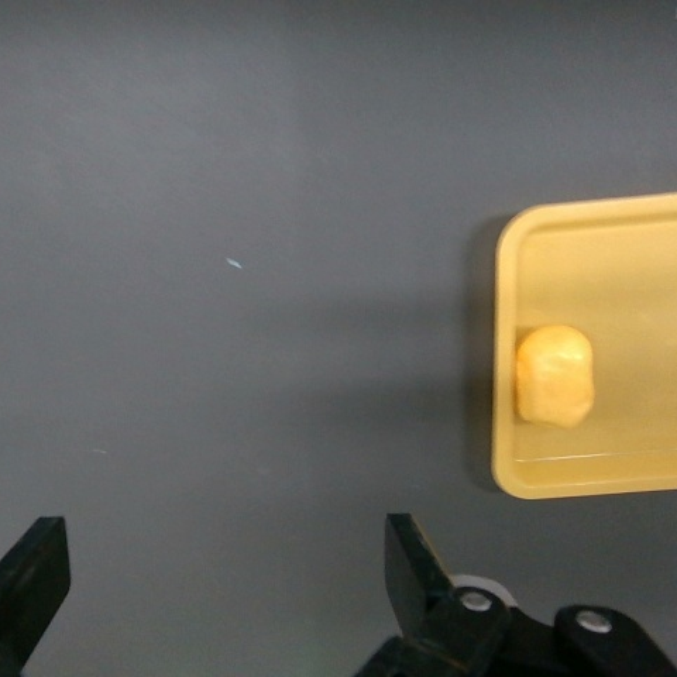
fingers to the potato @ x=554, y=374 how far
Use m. 0.37 m
